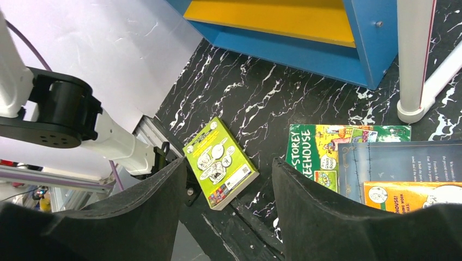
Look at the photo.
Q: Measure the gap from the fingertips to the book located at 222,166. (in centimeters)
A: Close to 41.0 cm.
